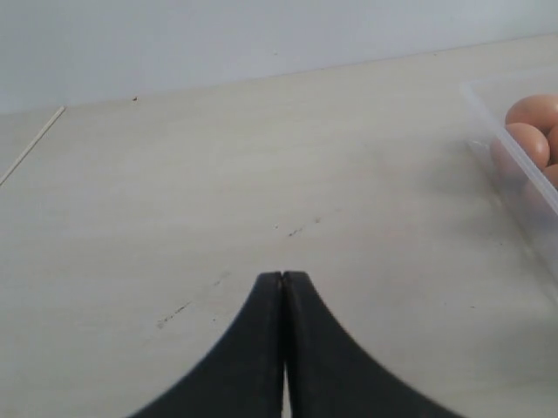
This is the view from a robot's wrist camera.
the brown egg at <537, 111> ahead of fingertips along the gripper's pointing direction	0.262 meters.
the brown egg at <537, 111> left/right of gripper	Right.
